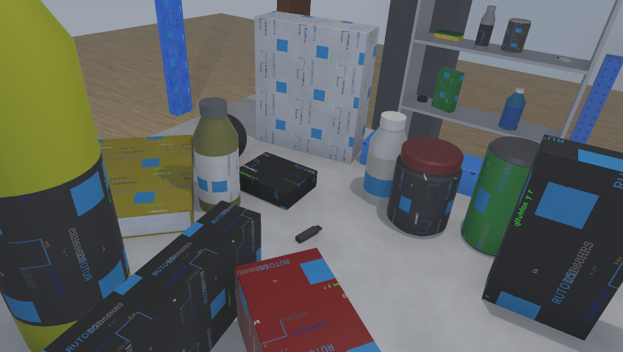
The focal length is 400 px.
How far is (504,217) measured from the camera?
0.419 m

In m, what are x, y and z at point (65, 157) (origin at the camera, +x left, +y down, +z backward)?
(0.152, -0.012, -0.248)

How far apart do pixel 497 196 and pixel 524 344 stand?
0.141 m

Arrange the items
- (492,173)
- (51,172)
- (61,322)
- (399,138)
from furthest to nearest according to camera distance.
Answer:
(399,138) → (492,173) → (61,322) → (51,172)

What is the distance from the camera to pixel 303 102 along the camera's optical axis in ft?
1.952

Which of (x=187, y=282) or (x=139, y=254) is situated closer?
(x=187, y=282)

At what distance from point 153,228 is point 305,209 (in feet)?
0.588

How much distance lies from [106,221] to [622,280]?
1.323 ft

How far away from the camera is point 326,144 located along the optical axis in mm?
612

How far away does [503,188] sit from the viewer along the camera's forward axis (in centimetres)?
40.6

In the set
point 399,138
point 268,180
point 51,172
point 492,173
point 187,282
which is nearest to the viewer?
point 51,172

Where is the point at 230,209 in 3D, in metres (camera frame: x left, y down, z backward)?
(0.071, 0.029, -0.349)

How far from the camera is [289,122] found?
24.45 inches

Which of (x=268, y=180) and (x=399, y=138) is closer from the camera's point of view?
(x=399, y=138)

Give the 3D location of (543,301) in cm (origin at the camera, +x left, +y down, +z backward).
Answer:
(-21.0, 11.3, -36.3)

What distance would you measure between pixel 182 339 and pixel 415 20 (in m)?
1.514

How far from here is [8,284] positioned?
0.274 meters

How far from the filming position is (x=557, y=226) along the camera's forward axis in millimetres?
327

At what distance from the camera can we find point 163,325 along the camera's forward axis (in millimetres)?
257

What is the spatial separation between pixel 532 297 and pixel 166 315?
0.315m

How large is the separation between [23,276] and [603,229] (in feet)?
1.386

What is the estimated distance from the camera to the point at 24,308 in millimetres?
285
